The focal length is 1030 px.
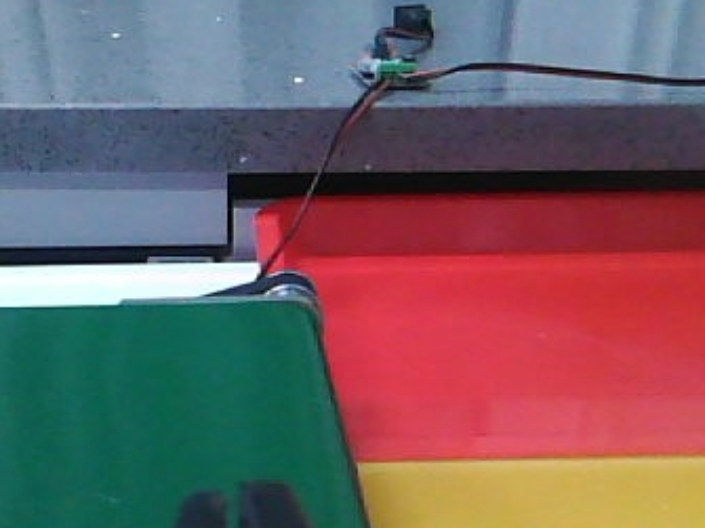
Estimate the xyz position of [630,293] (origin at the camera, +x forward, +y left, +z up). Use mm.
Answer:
(588, -149, -16)

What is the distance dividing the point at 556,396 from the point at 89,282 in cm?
25.4

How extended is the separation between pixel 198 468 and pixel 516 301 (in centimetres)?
29.8

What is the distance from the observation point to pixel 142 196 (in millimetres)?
578

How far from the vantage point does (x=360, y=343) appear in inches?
20.49

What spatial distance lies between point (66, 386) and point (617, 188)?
1.251 feet

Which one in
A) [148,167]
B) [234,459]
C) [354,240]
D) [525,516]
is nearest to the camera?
[234,459]

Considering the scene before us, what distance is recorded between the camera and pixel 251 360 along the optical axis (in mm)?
361

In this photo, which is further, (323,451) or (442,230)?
(442,230)

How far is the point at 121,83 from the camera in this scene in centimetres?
57.8

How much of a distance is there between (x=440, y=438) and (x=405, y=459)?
76 mm

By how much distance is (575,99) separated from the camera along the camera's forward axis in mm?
580

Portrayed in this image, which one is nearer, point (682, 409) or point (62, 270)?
point (682, 409)

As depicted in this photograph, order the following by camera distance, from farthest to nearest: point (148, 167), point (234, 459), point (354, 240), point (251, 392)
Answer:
point (354, 240), point (148, 167), point (251, 392), point (234, 459)

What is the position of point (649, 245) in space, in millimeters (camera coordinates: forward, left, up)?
(624, -169, 11)

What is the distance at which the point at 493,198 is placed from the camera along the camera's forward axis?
0.60 meters

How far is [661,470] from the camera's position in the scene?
389 mm

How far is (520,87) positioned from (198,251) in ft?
0.67

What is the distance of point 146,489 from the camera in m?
0.30

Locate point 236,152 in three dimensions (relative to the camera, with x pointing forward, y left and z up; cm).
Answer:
(56.1, 6.3, 6.1)

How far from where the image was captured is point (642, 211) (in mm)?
615

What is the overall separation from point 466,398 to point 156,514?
0.22 m

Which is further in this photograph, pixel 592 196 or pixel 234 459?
pixel 592 196
